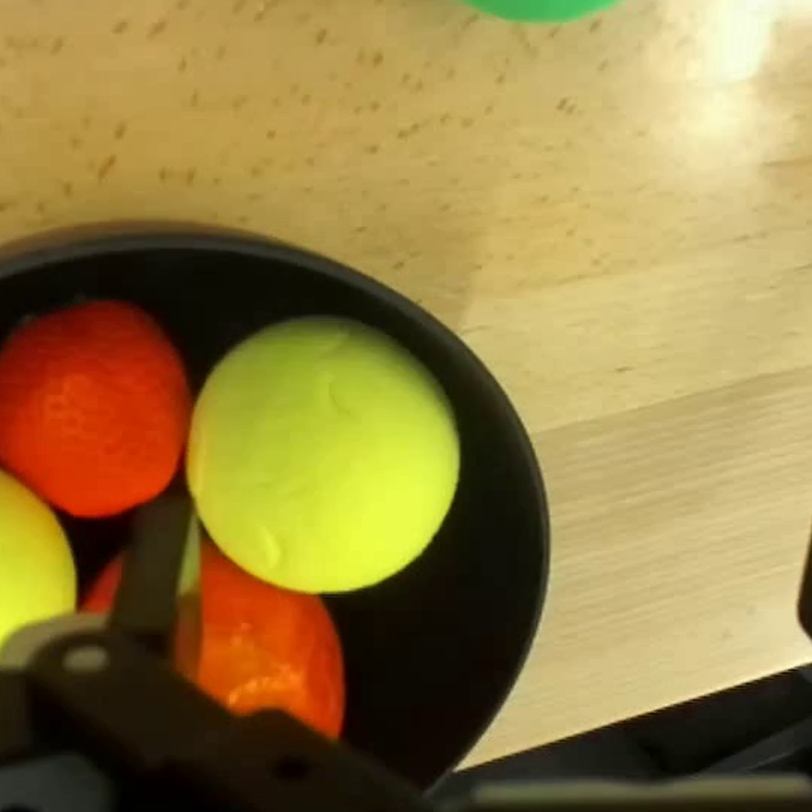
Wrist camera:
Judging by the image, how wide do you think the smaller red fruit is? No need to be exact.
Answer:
44 millimeters
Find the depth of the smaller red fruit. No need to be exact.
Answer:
222 millimeters
